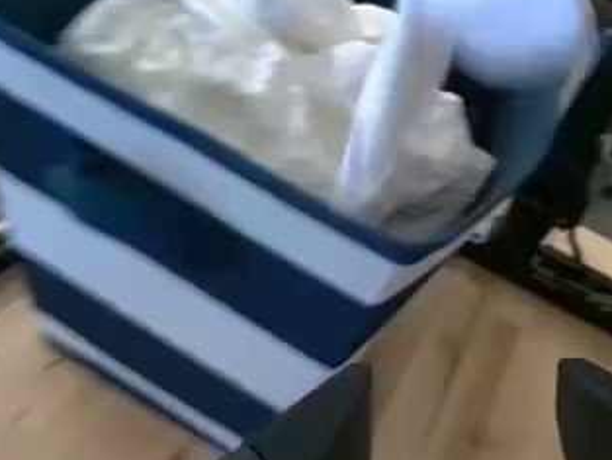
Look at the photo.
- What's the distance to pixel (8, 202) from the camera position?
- Roughly 40.1 cm
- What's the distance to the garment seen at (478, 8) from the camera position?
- Roughly 29.3 cm
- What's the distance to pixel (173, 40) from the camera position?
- Roughly 38.1 cm
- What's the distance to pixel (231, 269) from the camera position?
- Roughly 33.8 cm
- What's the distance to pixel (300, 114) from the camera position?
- Roughly 37.7 cm
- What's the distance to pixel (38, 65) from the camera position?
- Roughly 31.6 cm
